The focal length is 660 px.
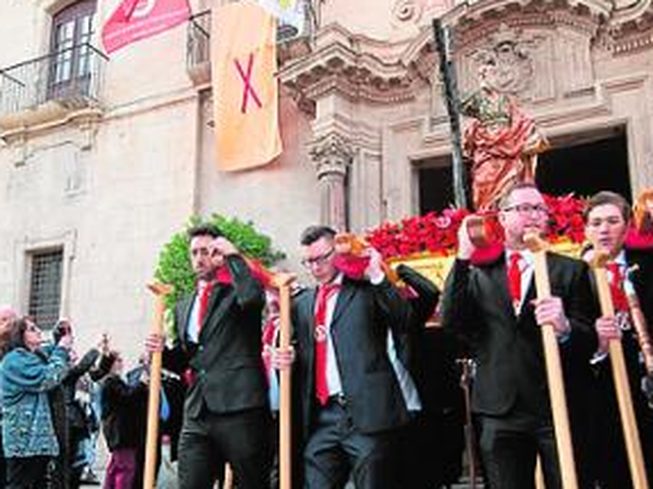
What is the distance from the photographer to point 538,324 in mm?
3120

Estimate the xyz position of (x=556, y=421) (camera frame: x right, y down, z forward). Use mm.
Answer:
(1014, 788, 2821)

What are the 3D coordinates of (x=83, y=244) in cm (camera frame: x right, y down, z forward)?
(-581, 6, 1589)

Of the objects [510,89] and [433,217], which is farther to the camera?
[510,89]

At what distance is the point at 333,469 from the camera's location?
364 centimetres

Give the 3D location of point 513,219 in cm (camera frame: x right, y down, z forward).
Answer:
(97, -12, 345)

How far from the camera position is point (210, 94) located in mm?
15319

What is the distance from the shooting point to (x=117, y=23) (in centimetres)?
1352

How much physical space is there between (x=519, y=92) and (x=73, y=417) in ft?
29.4

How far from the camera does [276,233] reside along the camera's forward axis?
1354 cm

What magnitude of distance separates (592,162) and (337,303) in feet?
36.4

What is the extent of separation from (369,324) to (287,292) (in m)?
0.57

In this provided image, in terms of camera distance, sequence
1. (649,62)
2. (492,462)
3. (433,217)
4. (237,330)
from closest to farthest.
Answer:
(492,462)
(237,330)
(433,217)
(649,62)

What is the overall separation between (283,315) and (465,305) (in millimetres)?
1183

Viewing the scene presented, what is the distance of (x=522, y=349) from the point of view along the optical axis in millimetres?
3190

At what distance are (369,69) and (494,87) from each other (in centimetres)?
242

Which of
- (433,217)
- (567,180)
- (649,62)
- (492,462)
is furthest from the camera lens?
(567,180)

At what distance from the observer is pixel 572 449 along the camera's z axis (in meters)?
2.95

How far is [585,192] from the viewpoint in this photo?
47.1ft

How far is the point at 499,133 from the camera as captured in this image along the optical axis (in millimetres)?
9059

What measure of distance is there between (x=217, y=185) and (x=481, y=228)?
39.0 ft

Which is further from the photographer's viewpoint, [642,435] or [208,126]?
[208,126]

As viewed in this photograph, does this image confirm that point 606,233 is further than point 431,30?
No
